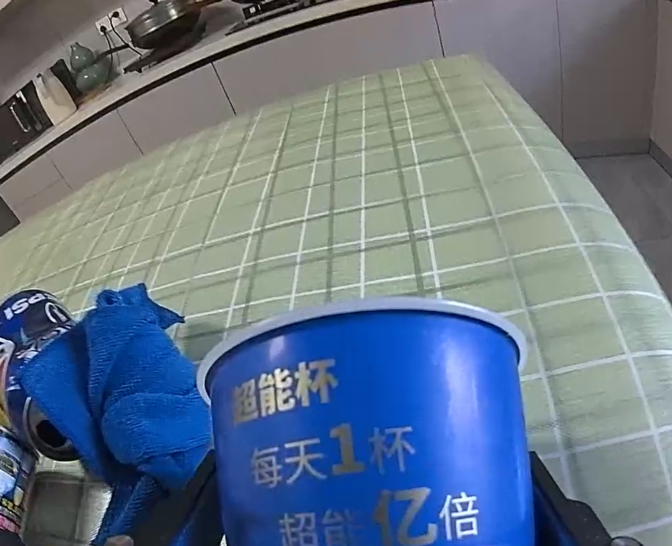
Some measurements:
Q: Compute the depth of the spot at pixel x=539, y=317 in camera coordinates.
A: 16.9cm.
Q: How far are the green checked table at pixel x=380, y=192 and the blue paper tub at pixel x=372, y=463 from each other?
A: 21.3cm.
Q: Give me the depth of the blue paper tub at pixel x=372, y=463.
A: 7.1cm.
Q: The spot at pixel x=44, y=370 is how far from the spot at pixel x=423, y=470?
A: 16.7cm.
